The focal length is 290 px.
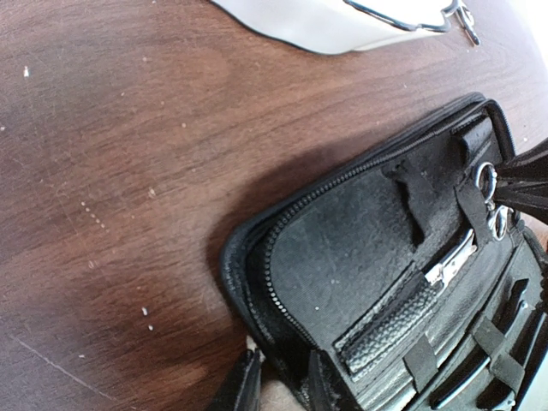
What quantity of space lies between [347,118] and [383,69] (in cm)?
4.3

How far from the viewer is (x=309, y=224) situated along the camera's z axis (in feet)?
0.310

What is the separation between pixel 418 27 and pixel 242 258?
101 mm

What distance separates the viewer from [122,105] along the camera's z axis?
81 mm

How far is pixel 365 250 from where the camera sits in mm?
106

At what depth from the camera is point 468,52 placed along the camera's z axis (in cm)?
17.9

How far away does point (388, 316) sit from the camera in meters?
0.110

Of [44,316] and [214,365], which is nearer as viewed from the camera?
[44,316]

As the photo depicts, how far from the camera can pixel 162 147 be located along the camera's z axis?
0.284 feet

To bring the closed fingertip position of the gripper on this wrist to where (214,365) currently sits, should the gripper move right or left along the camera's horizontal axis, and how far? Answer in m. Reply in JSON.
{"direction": "left", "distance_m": 0.024}

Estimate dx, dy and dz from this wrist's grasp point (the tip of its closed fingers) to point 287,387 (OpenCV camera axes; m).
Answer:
(0.001, 0.015, 0.006)

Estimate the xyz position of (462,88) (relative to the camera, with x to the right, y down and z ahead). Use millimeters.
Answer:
(130, -90, 166)

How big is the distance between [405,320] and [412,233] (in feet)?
0.126

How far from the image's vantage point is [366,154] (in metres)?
0.116

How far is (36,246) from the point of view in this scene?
6.8 cm

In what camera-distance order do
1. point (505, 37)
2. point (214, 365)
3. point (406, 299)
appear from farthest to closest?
point (505, 37) → point (406, 299) → point (214, 365)

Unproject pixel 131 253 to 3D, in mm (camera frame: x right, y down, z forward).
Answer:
(-47, 12, 81)

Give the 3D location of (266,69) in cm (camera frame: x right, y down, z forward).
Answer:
(-0.6, -5.6, 10.3)

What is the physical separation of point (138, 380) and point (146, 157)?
0.075 m

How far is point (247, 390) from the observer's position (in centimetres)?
7.1

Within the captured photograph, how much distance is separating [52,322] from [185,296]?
0.047m

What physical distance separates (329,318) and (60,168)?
0.345 feet

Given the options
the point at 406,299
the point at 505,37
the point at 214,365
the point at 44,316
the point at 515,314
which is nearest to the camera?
the point at 44,316

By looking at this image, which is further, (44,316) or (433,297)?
(433,297)

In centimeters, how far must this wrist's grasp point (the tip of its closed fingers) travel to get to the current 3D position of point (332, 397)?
3.3

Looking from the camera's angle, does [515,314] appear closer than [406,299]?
No

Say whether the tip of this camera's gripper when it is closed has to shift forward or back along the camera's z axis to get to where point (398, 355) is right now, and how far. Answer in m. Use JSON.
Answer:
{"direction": "forward", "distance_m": 0.023}
